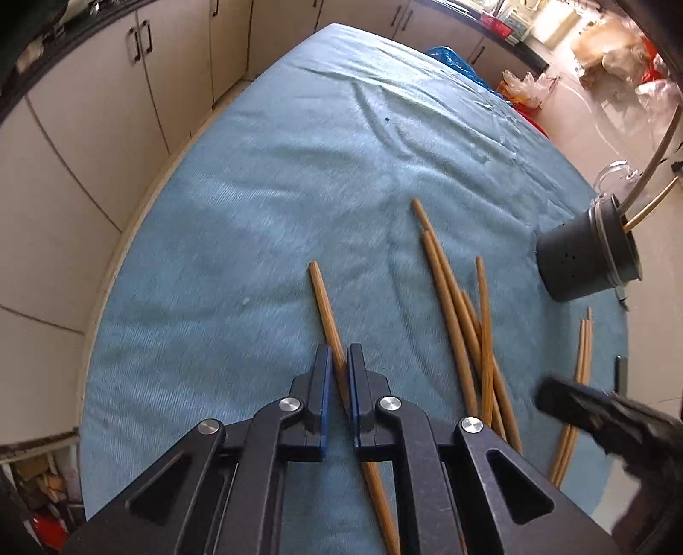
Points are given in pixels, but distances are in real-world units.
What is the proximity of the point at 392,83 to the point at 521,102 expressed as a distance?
3.305 ft

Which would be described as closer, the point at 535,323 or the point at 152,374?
the point at 152,374

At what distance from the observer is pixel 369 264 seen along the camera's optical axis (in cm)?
14.8

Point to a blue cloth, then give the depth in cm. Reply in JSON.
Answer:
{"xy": [265, 205], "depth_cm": 14.1}

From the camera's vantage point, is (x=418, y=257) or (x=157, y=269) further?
(x=418, y=257)

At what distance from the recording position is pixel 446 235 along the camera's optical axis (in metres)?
0.171

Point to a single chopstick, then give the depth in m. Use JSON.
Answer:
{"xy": [324, 299], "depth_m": 0.132}

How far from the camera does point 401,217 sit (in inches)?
6.47

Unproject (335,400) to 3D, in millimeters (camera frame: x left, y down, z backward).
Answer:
(2, 57, -122)

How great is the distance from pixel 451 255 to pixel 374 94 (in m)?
0.173

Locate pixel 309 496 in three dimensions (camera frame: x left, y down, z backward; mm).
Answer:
(16, 107, -101)

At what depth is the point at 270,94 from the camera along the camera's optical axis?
172 millimetres

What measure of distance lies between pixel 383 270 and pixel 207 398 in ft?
0.381

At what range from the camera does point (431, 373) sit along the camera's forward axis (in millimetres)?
139

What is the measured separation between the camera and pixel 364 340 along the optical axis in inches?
5.29

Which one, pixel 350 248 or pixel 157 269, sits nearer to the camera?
pixel 157 269

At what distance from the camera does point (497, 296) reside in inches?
6.67

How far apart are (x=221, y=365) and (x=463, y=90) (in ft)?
1.437

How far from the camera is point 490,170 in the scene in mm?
218

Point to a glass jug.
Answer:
(615, 175)
